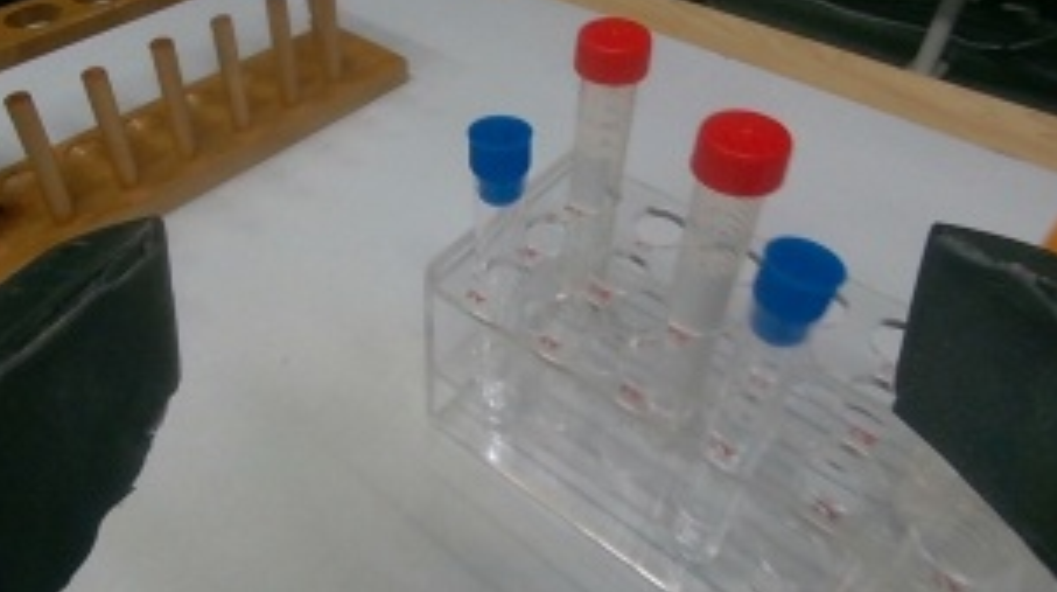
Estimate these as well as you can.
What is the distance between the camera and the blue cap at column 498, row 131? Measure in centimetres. 19 cm or so.
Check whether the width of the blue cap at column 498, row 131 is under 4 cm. yes
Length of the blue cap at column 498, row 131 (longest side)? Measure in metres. It comes to about 0.02 m.
